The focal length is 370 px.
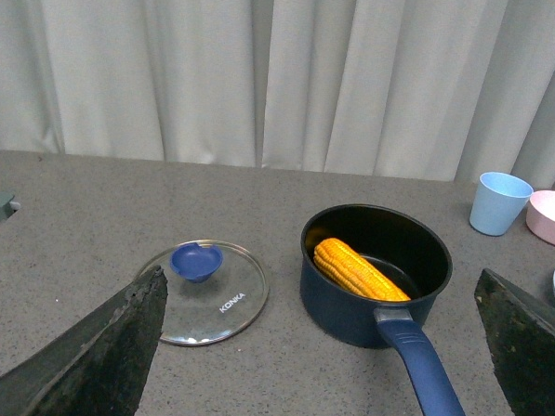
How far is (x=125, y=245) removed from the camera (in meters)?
0.53

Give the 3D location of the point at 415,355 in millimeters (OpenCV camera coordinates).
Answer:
(110, 117, 291)

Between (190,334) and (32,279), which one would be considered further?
(32,279)

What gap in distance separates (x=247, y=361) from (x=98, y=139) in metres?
0.56

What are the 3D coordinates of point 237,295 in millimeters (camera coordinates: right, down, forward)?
(-49, 108, 457)

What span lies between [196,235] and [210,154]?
0.24 metres

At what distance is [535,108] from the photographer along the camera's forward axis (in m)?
0.65

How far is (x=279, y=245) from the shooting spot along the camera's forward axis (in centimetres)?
54.7

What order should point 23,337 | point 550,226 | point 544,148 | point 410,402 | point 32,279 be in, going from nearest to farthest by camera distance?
point 410,402 < point 23,337 < point 32,279 < point 550,226 < point 544,148

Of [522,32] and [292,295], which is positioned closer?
[292,295]

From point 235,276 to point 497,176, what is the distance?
0.46 metres

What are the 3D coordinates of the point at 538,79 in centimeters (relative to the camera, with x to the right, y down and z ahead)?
(44.8, -22.1, 62.6)

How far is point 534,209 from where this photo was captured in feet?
1.95

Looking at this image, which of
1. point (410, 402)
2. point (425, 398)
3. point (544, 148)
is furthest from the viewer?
point (544, 148)

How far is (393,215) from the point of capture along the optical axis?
0.48m

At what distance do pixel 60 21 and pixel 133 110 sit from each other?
0.567ft

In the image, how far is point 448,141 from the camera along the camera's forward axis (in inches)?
27.78

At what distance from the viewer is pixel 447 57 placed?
2.007ft

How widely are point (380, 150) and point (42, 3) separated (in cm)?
63.4

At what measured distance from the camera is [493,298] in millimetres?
90

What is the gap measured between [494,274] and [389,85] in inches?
24.25

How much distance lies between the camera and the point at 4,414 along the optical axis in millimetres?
56

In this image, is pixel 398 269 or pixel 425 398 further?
pixel 398 269
